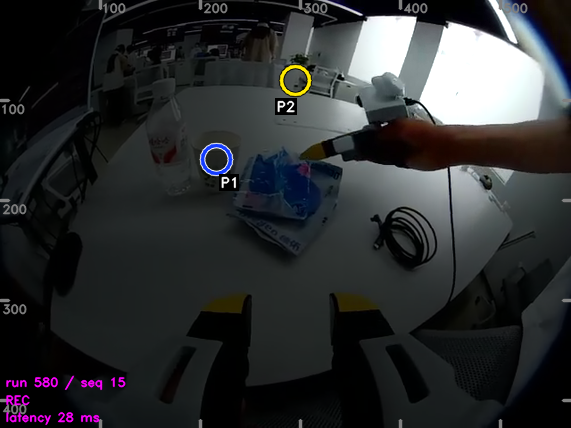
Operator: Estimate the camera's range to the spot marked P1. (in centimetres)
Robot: About 22.8 cm from the camera.
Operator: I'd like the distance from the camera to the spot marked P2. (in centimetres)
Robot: Close to 275.0 cm.
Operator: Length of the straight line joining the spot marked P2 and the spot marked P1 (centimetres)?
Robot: Best guess: 340.2 cm.
